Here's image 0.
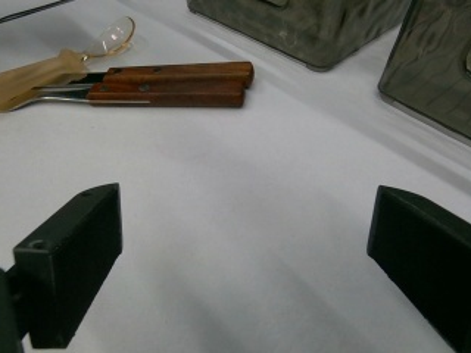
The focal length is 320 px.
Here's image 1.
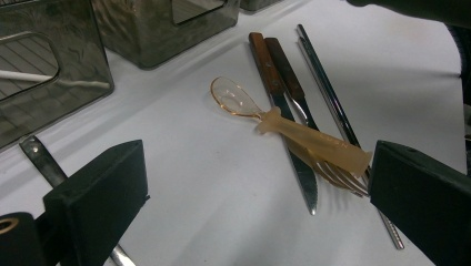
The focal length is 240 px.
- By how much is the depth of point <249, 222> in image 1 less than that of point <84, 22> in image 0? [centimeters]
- 13.3 centimetres.
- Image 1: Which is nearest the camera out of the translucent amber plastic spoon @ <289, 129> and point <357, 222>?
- Point <357, 222>.
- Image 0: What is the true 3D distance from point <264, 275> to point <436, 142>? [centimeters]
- About 11.8 centimetres.
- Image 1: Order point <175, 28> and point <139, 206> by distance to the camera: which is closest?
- Point <139, 206>.
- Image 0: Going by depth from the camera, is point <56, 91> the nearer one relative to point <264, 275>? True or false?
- False.
